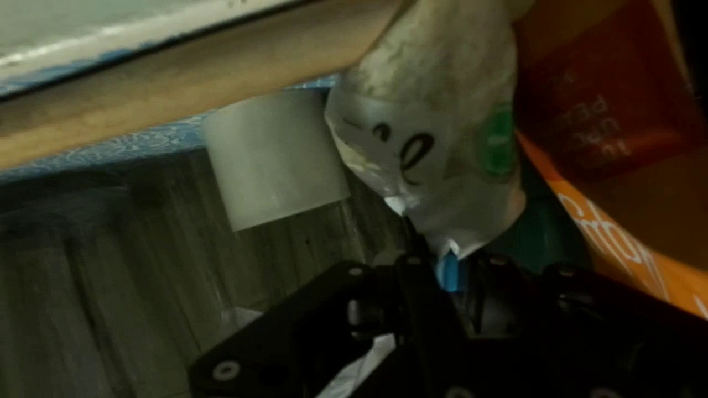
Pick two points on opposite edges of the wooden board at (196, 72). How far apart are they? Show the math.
True span ≈ 1.6 cm
Opposite edges: (187, 42), (208, 109)
Apparent span = √((208 - 187)² + (109 - 42)²) = 70 px
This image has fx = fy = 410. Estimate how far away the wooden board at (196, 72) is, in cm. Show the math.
Distance = focal length · true span / apparent span = 410 · 1.6 / 70 = 9.4 cm
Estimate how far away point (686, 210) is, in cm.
11.5
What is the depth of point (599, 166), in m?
0.131
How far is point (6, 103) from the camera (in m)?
0.093
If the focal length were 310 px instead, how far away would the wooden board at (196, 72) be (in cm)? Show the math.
Distance = focal length · true span / apparent span = 310 · 1.6 / 70 = 7.1 cm
